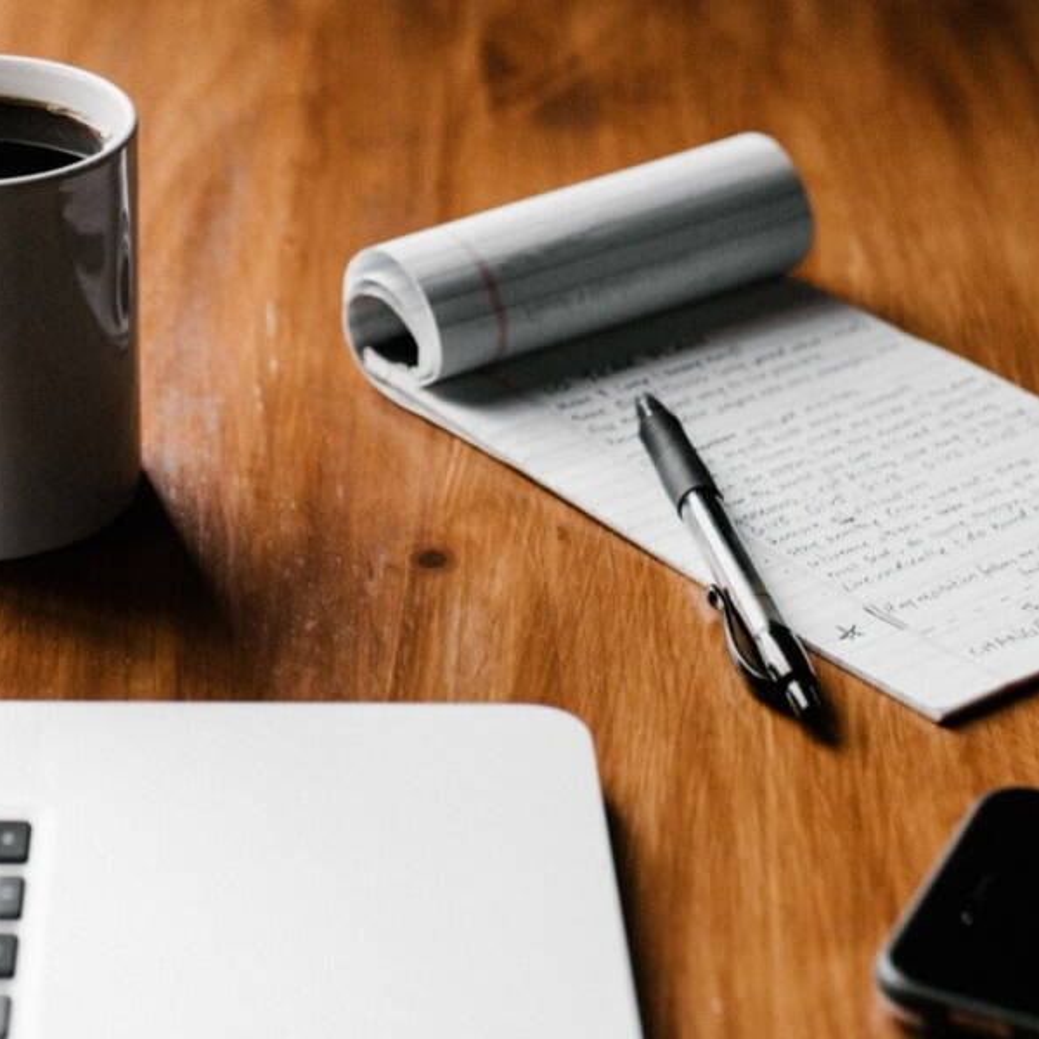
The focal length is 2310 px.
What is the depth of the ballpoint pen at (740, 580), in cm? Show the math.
Edge pixels: (639, 394), (811, 727)
Actual span parallel to the image plane ≈ 10.4 cm
Span in pixels = √((811 − 639)² + (727 − 394)²) = 375 px
Distance from the camera = focal length × actual span ÷ span in pixels = 2310 × 10.4 ÷ 375 = 64.1 cm
